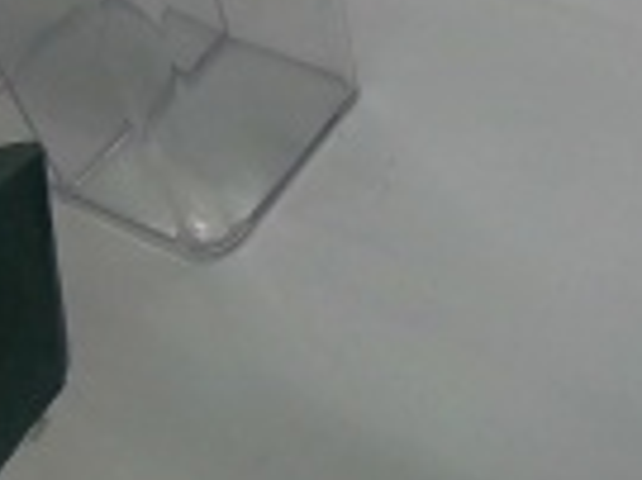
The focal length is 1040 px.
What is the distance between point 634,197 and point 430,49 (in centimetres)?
6.7

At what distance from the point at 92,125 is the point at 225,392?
0.187 feet

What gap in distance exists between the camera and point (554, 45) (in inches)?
9.72

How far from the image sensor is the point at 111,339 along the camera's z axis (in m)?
0.217

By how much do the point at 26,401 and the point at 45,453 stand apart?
0.127 metres

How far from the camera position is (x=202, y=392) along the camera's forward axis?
0.678 ft

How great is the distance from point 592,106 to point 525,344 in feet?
0.213

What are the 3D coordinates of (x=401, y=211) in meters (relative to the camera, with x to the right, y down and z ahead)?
(0.018, -0.006, 0.224)

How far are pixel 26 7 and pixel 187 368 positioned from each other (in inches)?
2.97

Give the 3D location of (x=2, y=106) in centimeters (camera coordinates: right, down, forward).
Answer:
(-6.5, -2.8, 22.2)

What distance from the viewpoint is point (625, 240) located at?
21.0 cm

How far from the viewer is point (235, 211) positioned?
0.221 meters

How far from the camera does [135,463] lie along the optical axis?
20.0 cm

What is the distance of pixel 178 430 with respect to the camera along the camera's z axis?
0.665ft

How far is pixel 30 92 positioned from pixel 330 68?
2.48 inches

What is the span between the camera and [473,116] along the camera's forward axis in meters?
0.237

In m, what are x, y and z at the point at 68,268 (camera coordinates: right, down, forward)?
(-0.052, 0.005, 0.230)

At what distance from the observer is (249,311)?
216 mm
